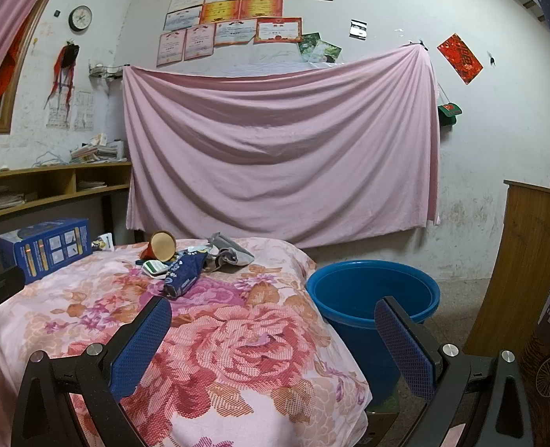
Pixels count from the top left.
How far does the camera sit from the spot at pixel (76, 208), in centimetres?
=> 110.5 centimetres
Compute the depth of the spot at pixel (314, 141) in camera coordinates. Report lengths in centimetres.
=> 116.8 centimetres
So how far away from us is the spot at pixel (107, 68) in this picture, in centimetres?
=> 104.7 centimetres
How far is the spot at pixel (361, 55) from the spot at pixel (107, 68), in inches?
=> 62.7 inches
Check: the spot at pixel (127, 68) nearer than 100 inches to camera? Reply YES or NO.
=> YES
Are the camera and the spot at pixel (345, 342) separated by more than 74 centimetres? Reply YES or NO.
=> NO
